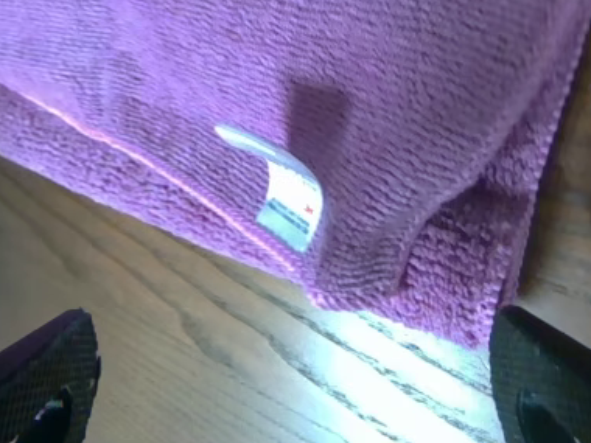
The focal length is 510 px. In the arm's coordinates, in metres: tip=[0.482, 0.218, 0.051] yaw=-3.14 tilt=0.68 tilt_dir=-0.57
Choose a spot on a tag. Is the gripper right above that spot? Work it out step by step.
Tag: pixel (288, 216)
Going straight down, the gripper lands at: (343, 310)
Offset right in the image ≈ -0.020 m
Offset up in the image ≈ 0.018 m
Image right, in the arm's axes = (cos(yaw), sin(yaw)) = (cos(-3.14), sin(-3.14)) = (-1.000, -0.002)
Image up, in the arm's axes = (-sin(yaw), cos(yaw)) = (0.002, -1.000)
Move = offset right × image right + offset up × image up = -0.020 × (-1.000, -0.002) + 0.018 × (0.002, -1.000) = (0.020, -0.018) m
Target = tip + move = (0.482, 0.218) + (0.020, -0.018) = (0.502, 0.200) m
Length of the move = √(0.020² + (-0.018)²) = 0.027 m
Lined up (within 0.02 m)? 0.027 ≥ 0.02, so no
